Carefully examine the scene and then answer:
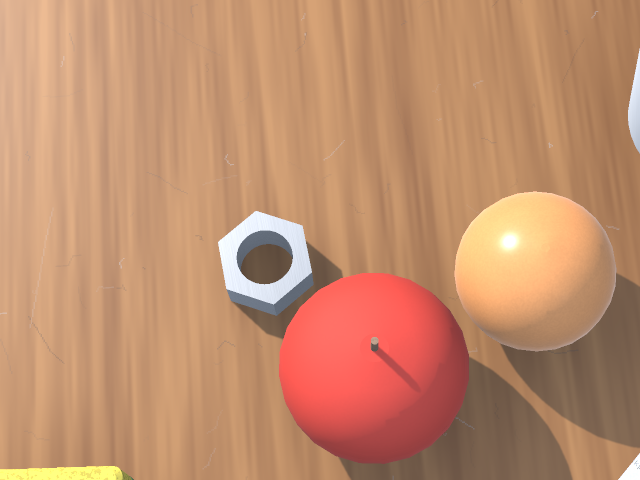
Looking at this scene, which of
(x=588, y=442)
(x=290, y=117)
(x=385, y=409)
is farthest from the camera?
(x=290, y=117)

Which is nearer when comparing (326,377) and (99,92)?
(326,377)

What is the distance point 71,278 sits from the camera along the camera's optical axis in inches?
19.15

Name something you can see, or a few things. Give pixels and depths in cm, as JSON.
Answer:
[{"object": "nut", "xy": [252, 238], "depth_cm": 47.7}]

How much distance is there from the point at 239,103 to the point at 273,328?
9.4 cm

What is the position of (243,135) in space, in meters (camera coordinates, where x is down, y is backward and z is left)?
(-0.041, -0.502, 0.030)

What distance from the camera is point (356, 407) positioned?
1.350 ft

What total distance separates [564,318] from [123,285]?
168mm

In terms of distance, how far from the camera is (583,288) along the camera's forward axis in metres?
0.427

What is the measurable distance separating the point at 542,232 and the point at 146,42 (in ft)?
0.615

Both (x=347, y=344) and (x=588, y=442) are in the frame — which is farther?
(x=588, y=442)

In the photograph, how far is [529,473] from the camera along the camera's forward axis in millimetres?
458

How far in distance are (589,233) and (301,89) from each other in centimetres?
13.7

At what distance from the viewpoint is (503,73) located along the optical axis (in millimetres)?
507

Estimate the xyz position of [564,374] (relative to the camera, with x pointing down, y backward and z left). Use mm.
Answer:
(50, -469, -90)

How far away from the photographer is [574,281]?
42.5cm

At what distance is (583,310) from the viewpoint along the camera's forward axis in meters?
0.430

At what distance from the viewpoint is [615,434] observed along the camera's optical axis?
46.2cm
